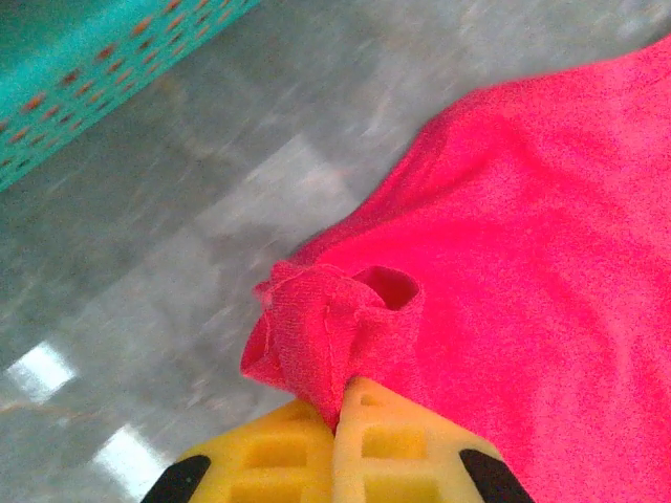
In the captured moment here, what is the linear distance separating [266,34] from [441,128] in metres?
0.08

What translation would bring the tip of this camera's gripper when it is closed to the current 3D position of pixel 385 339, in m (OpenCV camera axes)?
(0.012, -0.014, 0.004)

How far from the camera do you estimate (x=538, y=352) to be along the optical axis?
0.613 feet

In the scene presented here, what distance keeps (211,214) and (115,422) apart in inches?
3.51

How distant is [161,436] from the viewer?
0.531ft

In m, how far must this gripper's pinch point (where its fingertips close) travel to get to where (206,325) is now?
0.09

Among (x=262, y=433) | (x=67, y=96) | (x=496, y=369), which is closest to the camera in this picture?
(x=262, y=433)

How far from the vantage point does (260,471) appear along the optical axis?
0.197 feet

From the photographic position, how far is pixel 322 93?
0.568 ft

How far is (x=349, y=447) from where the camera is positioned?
0.07 m

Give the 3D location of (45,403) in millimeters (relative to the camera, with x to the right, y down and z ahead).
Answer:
(-108, 57, 154)

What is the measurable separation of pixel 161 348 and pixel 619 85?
0.24 metres

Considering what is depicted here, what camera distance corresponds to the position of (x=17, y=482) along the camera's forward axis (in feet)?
0.50

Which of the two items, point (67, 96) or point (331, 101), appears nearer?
point (67, 96)

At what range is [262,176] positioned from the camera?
0.17 metres

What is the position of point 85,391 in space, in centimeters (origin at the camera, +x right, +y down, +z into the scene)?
(-9.4, 5.3, 15.7)

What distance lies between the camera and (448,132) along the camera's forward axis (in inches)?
7.03

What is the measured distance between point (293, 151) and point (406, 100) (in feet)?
0.18

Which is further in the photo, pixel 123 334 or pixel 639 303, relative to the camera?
pixel 639 303

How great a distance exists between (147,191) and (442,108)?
0.13 meters

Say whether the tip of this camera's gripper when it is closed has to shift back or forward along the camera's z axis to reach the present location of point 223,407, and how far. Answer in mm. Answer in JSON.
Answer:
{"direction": "forward", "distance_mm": 73}

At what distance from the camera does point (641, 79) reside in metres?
0.20

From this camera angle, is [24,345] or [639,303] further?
[639,303]

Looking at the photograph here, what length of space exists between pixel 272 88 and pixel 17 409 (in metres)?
0.16

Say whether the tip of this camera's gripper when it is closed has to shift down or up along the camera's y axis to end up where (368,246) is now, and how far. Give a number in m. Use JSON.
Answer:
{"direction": "up", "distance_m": 0.037}

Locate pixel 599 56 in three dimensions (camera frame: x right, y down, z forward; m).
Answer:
(0.130, -0.095, 0.198)

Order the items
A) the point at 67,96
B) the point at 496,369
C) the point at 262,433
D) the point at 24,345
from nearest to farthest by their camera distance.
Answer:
1. the point at 262,433
2. the point at 67,96
3. the point at 24,345
4. the point at 496,369
